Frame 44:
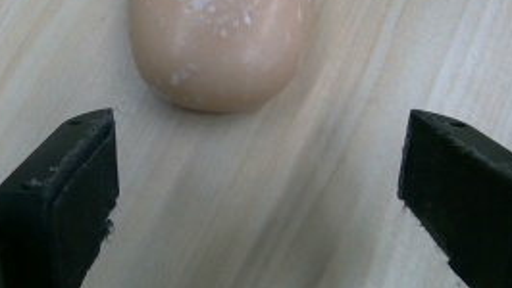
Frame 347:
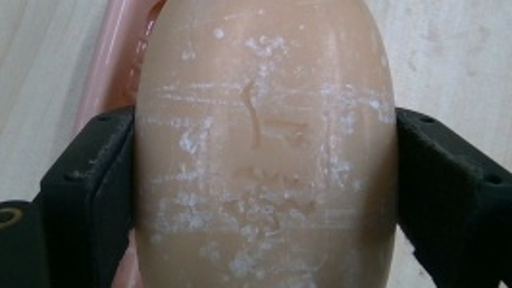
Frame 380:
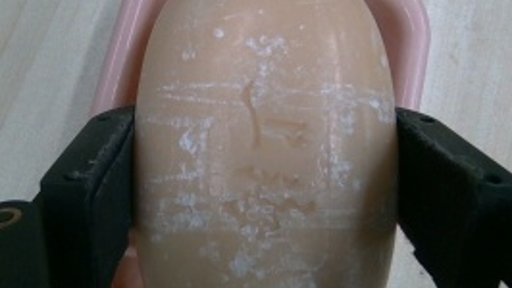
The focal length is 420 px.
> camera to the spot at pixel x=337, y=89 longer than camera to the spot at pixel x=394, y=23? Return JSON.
{"value": false}
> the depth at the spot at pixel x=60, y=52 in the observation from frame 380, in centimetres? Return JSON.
{"value_cm": 13.6}
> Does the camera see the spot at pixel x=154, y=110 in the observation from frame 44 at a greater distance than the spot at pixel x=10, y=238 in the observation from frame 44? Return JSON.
{"value": true}
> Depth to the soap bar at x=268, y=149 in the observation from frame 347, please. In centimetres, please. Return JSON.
{"value_cm": 7.6}
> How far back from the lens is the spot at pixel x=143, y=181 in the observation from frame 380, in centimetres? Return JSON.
{"value_cm": 8.1}
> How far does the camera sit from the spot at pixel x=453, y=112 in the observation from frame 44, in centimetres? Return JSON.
{"value_cm": 14.1}
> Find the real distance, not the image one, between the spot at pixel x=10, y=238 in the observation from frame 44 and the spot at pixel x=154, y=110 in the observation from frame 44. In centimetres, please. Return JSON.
{"value_cm": 7.5}
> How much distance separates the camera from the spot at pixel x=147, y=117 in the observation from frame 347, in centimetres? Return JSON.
{"value_cm": 8.1}
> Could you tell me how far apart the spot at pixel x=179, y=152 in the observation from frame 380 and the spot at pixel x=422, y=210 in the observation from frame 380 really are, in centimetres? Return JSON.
{"value_cm": 4.8}
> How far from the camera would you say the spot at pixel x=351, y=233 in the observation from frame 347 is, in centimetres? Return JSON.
{"value_cm": 7.9}
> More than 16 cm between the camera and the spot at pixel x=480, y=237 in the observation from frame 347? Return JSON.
{"value": false}
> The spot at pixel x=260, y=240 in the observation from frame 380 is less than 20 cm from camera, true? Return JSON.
{"value": true}
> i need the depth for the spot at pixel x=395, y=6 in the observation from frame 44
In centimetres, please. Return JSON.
{"value_cm": 14.6}
